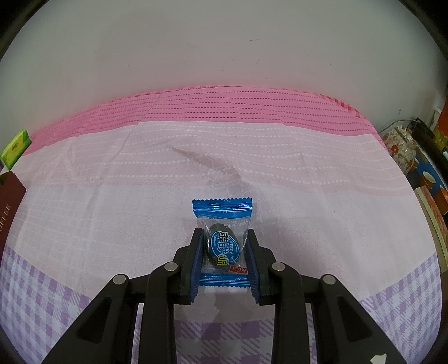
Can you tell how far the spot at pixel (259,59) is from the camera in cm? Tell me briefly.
I'd say 28.6 cm.
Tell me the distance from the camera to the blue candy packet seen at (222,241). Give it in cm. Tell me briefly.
The depth is 10.3 cm.
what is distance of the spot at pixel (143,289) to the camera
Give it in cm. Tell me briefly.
About 6.6 cm.
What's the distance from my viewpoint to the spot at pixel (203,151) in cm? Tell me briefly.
Roughly 19.2 cm.
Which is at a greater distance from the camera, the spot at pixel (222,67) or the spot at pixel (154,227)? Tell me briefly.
The spot at pixel (222,67), by depth.
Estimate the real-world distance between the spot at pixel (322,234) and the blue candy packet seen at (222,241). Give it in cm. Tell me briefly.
Straight line: 9.0 cm.
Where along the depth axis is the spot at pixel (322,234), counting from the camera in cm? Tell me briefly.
It's about 12.8 cm away.
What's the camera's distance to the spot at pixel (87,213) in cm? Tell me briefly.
The camera is 13.7 cm from the spot at pixel (87,213).
